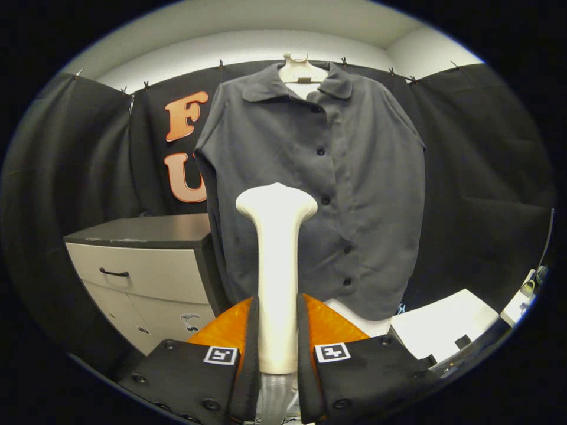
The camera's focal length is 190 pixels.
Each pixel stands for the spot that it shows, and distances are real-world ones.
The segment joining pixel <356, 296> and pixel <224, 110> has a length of 52.5 centimeters.
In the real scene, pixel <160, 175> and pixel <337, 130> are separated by 112.7 centimeters, point to point.
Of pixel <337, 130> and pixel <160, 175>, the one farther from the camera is pixel <160, 175>.
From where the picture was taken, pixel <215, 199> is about 33.8 centimeters away.
